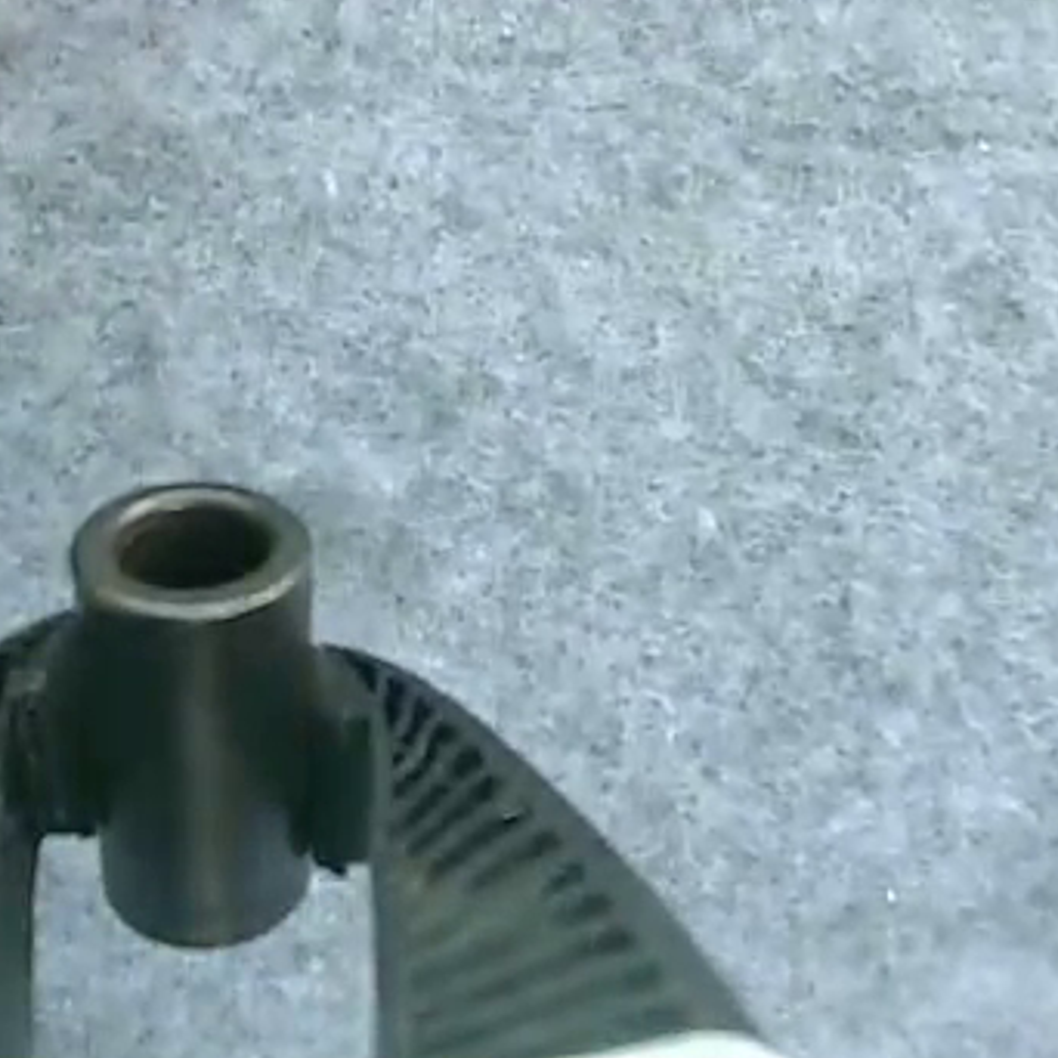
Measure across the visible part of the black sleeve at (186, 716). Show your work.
Actual size ≈ 2.2 cm
Endpoints: (46, 743), (328, 689)
Size in the image = sqrt((328 - 46)^2 + (743 - 689)^2) = 287 px
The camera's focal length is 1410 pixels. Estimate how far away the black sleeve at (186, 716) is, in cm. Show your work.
Depth = focal length * actual size / size in the image = 1410 * 2.2 / 287 = 10.8 cm
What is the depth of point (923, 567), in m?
0.166
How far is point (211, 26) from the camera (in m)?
0.188
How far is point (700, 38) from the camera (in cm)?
18.9
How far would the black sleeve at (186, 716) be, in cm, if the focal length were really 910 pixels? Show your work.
Depth = focal length * actual size / size in the image = 910 * 2.2 / 287 = 7.0 cm
